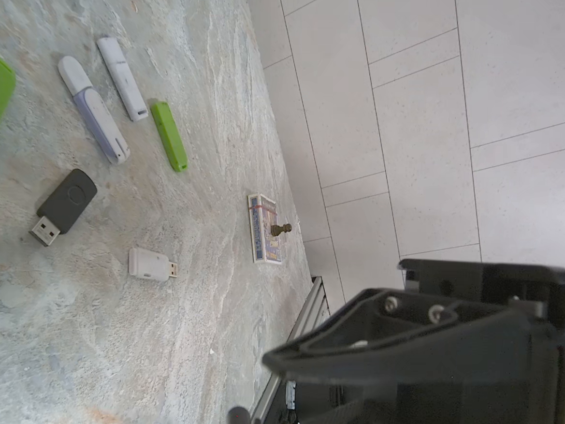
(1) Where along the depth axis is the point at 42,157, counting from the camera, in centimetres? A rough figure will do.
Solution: 18
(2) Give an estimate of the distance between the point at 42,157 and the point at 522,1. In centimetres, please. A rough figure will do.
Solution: 65
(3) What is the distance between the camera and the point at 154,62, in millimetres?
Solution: 298
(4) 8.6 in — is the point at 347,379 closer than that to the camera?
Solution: yep
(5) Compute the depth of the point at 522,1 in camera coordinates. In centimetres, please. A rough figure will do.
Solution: 55
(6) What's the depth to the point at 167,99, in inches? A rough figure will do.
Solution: 12
